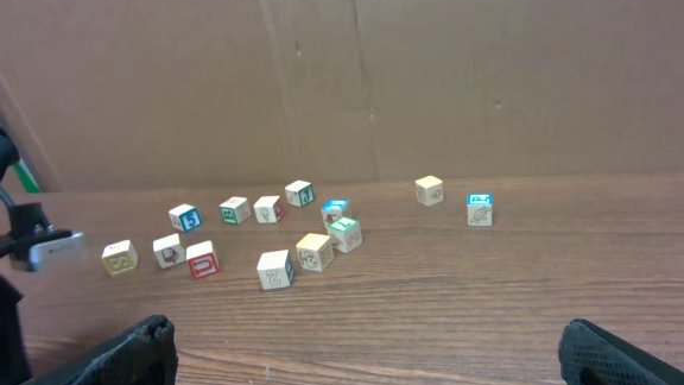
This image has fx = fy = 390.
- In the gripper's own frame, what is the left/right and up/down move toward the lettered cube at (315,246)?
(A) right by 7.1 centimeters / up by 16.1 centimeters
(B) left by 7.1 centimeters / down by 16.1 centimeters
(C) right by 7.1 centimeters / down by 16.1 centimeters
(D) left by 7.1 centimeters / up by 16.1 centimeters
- (B)
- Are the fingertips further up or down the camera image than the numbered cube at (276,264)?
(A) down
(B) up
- (A)
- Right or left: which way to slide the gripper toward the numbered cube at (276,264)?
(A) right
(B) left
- (B)
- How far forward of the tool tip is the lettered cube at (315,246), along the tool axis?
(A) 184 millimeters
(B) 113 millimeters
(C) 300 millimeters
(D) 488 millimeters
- (C)
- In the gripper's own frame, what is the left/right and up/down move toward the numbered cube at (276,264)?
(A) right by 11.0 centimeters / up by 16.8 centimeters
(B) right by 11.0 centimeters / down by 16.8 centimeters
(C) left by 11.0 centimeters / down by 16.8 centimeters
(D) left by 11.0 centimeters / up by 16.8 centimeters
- (C)
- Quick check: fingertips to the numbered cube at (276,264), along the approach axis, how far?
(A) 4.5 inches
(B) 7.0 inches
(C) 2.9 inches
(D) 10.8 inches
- (D)
